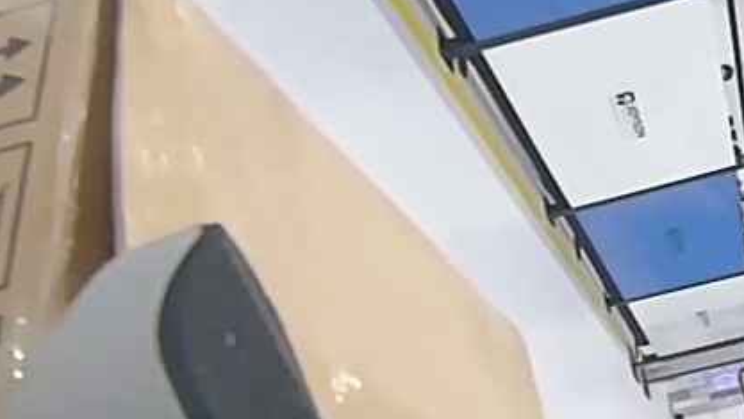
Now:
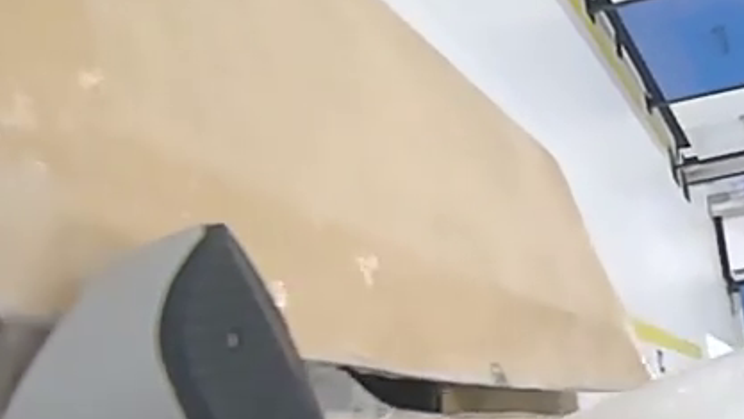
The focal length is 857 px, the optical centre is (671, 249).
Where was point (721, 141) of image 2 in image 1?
[680, 338]
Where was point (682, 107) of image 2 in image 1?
[640, 306]
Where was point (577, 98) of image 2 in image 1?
[539, 297]
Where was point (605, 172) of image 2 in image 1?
[567, 369]
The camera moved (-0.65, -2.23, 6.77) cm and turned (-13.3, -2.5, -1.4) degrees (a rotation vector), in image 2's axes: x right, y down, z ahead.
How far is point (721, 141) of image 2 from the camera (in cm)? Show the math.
Match in image 1: (680, 338)
Lens distortion: small
With the camera's turn undone = (680, 338) rotated by (13.3, 2.5, 1.4) degrees = (718, 139)
Parallax in x = 718 - 721 = -3 px, too small to triangulate
Estimated depth: about 556.1 cm
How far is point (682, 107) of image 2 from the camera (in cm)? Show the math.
Match in image 1: (640, 306)
Lens distortion: small
With the camera's turn undone = (640, 306) rotated by (13.3, 2.5, 1.4) degrees = (678, 105)
Parallax in x = 678 - 682 = -4 px, too small to triangulate
Estimated depth: about 514.3 cm
